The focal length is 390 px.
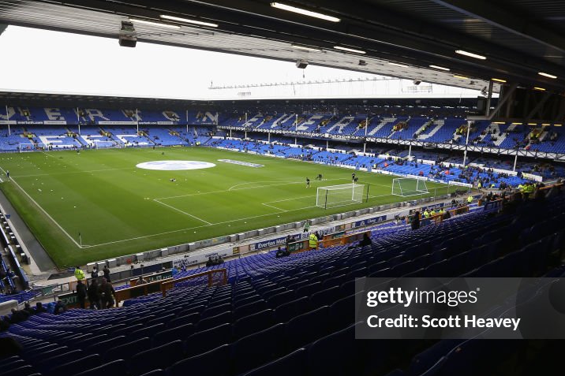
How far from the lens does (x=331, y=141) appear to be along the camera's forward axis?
76954 mm

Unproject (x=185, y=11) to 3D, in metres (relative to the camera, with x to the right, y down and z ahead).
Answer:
(-2.37, -4.25, 9.81)

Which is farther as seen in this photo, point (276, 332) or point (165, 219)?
point (165, 219)

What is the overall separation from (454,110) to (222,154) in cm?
3764

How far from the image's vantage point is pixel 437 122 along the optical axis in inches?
2483

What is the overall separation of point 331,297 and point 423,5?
677 cm

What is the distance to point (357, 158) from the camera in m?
63.0

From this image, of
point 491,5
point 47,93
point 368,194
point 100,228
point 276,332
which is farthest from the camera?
point 47,93

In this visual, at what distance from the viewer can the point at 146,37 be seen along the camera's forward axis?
15521 millimetres

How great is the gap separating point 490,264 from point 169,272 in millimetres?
16124

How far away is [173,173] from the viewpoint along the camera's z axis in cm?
4736

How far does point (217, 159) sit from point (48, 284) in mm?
44265

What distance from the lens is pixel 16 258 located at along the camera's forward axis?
20.5m

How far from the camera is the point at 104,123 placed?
8054 centimetres

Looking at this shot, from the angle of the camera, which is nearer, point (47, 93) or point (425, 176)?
point (425, 176)

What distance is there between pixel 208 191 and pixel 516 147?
39.1 metres

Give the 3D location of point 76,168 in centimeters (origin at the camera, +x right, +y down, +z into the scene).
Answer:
(-2561, -231, 4833)

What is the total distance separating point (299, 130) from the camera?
258 feet

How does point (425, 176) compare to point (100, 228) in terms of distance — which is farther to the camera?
point (425, 176)

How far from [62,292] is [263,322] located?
15.2 meters

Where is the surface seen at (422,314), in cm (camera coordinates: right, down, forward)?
(174, 159, 478)

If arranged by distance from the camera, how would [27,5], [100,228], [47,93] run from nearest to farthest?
1. [27,5]
2. [100,228]
3. [47,93]

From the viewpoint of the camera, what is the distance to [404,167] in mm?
55606
